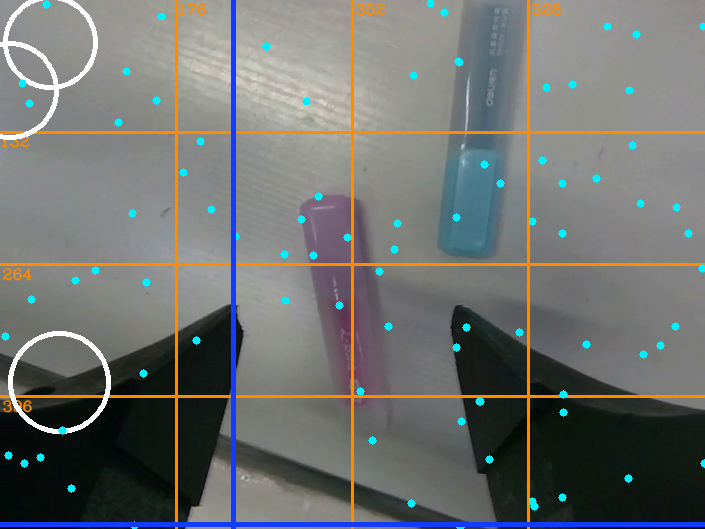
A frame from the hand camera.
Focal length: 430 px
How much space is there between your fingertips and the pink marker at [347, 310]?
2 in
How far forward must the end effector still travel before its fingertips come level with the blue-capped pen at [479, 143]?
3 in
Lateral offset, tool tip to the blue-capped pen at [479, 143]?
2 in to the right
